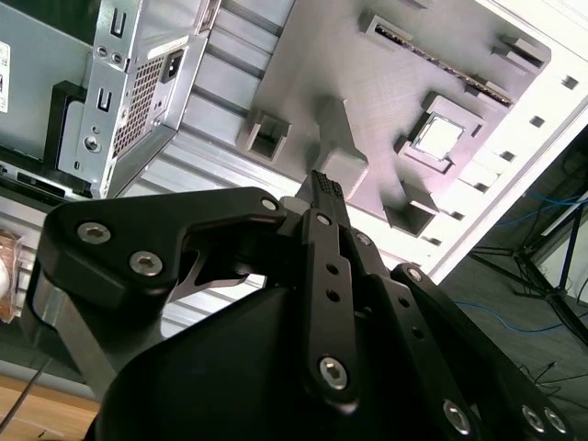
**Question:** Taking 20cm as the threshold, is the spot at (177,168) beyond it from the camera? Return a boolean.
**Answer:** true

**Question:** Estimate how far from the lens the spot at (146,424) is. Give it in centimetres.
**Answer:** 5.0cm

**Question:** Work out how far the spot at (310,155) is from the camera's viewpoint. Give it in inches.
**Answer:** 14.5in

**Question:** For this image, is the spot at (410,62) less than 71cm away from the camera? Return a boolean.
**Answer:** true

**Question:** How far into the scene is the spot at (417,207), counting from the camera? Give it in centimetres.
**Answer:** 37.8cm

